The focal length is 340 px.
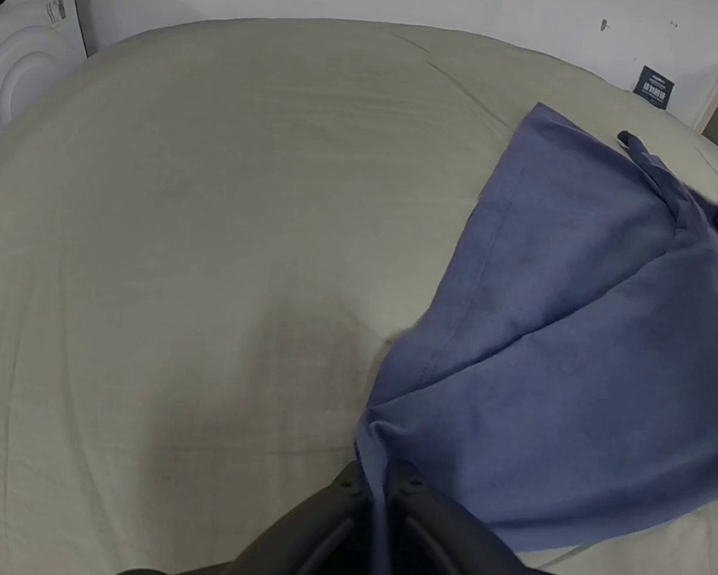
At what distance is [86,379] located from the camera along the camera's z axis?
0.124 m

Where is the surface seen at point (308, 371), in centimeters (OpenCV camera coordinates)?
(-2.2, 3.5, 13.8)

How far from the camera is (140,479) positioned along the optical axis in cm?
10.4

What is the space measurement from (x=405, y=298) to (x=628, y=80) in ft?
4.319

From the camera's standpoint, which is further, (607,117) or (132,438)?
(607,117)

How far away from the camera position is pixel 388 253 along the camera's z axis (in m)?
0.178

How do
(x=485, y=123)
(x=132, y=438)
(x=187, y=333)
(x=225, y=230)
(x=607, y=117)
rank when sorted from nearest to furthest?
(x=132, y=438) < (x=187, y=333) < (x=225, y=230) < (x=485, y=123) < (x=607, y=117)

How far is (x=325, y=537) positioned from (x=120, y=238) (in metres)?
0.201

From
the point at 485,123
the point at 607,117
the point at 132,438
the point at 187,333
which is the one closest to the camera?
the point at 132,438

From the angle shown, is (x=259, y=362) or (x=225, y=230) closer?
(x=259, y=362)

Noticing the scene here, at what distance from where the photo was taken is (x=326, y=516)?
0.070 meters

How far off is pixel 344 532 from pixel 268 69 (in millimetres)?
444

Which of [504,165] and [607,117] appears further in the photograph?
[607,117]

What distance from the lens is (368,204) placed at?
19.9cm

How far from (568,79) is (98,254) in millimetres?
832

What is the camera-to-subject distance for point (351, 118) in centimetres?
26.6

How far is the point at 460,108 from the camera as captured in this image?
0.305 meters

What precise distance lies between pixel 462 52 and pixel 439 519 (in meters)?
0.672

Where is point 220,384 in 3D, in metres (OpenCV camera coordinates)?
(-0.060, 0.040, 0.132)

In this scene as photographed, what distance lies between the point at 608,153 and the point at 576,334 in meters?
0.261

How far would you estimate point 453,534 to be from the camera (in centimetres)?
6.0

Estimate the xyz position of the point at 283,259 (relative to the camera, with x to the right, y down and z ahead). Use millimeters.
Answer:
(-39, -15, 171)

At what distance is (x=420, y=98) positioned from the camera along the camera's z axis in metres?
0.310
